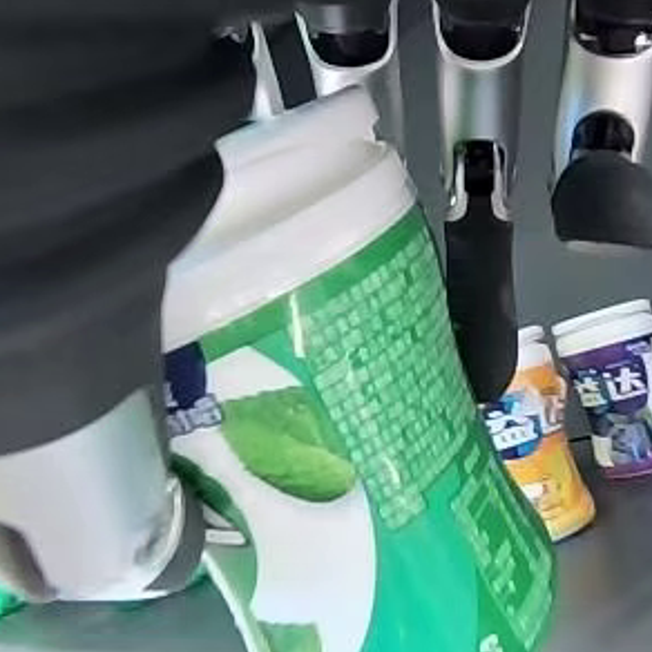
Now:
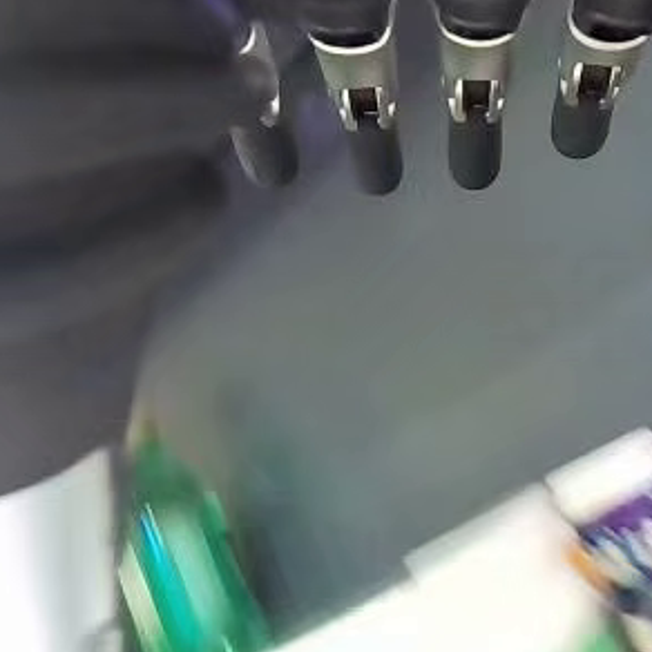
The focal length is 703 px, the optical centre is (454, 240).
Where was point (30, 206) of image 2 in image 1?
on the gripper
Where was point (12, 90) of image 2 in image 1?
on the gripper
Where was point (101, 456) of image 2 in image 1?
on the gripper
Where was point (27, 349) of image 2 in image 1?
on the gripper
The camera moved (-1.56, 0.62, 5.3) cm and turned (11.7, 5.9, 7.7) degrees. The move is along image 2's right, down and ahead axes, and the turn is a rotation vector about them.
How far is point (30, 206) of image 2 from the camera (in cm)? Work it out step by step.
In image 1: it moves with the camera, so can't triangulate
Estimated depth ≈ 5.4 cm
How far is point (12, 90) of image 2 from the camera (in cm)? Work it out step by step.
In image 1: it moves with the camera, so can't triangulate
Estimated depth ≈ 4.8 cm
